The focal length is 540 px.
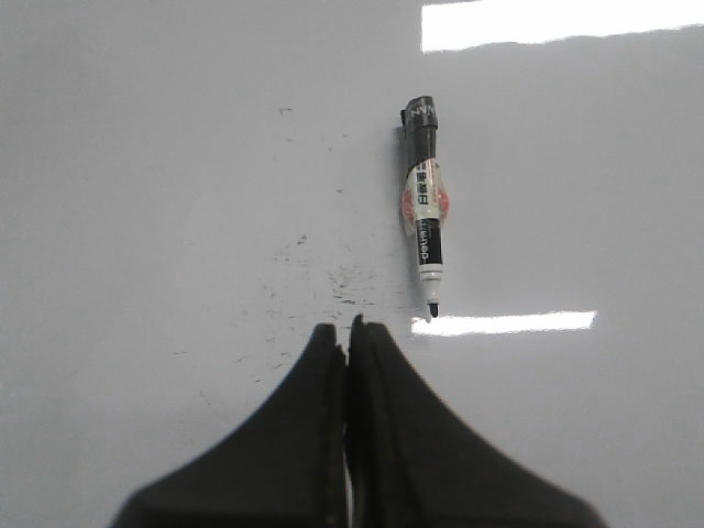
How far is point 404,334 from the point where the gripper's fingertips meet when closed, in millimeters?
221

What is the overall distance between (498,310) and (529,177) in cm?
8.9

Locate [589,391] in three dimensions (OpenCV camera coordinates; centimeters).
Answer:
(13.7, 8.7, 31.8)

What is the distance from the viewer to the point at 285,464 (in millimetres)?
62

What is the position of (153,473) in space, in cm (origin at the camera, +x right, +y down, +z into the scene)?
(-11.7, 13.6, 32.0)

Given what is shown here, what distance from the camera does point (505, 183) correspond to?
35.1 centimetres

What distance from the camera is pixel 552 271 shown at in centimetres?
33.7

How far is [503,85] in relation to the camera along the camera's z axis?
0.364 m

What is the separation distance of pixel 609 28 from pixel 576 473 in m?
0.284

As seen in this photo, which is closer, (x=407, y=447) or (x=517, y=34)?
(x=407, y=447)

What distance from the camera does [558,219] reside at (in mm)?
343

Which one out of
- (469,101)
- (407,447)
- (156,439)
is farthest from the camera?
(469,101)

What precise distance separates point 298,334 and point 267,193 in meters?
0.095

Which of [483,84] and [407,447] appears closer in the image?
[407,447]

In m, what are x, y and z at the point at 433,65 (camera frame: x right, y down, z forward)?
(0.055, -0.120, 0.370)

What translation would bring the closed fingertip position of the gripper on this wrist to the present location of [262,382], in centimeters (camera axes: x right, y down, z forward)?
(-5.5, 5.2, 21.4)

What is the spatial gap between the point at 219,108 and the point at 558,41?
9.19 inches

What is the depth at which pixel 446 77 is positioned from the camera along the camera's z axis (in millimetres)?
368

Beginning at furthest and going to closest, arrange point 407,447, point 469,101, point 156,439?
point 469,101, point 156,439, point 407,447

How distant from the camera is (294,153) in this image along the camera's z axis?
1.189ft

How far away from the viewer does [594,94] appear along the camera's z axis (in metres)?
0.359

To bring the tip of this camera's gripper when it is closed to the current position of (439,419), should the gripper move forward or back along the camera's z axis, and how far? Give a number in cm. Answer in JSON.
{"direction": "back", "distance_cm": 4.1}

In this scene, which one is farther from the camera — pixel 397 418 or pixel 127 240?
pixel 127 240

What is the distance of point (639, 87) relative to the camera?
35.8 cm

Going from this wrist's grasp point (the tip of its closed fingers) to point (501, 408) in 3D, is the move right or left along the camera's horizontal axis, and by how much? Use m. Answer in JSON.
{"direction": "right", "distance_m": 0.087}

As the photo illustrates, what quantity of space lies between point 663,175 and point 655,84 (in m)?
0.063

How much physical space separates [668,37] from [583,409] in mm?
249
